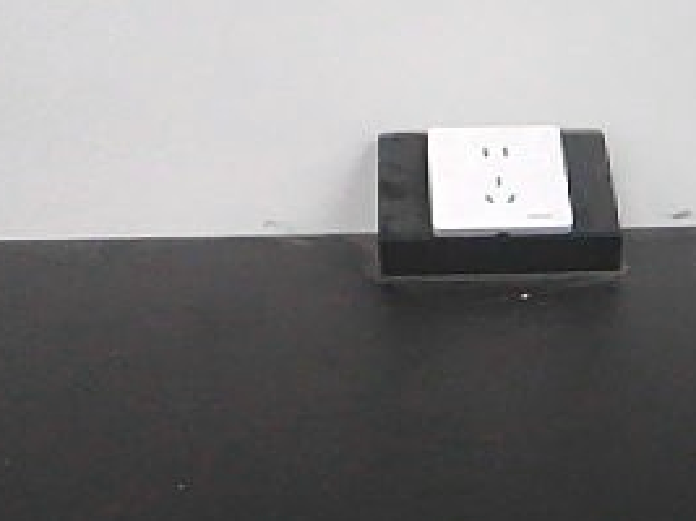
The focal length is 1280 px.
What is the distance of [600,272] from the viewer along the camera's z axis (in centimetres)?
76.6

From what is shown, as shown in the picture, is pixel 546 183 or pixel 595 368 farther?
pixel 546 183

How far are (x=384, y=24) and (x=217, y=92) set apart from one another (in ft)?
0.37

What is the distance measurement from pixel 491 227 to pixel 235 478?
0.28m

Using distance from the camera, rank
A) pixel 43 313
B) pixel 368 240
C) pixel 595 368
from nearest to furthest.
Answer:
pixel 595 368, pixel 43 313, pixel 368 240

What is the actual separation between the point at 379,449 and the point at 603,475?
9.9cm

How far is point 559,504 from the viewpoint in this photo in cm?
50.6

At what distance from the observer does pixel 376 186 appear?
2.780ft

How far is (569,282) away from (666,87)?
16.3 centimetres

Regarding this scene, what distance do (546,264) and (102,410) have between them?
287 mm

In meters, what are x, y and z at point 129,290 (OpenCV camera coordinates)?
(-0.127, 0.018, 0.766)

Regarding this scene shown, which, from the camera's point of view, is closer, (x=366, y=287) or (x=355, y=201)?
(x=366, y=287)

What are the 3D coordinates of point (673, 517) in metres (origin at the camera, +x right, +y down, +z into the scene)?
(0.128, 0.101, 0.492)

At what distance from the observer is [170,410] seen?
607 mm

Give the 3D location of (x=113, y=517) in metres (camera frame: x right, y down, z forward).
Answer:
(-0.092, 0.102, 0.516)

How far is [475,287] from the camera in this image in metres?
0.75

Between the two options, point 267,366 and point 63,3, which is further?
point 63,3

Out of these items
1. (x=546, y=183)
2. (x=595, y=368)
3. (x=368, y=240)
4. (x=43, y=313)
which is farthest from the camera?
(x=368, y=240)

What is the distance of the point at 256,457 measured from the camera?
1.835ft

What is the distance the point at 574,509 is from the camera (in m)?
0.50

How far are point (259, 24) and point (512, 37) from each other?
158 mm

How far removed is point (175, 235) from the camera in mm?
861

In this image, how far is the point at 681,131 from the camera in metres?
0.83
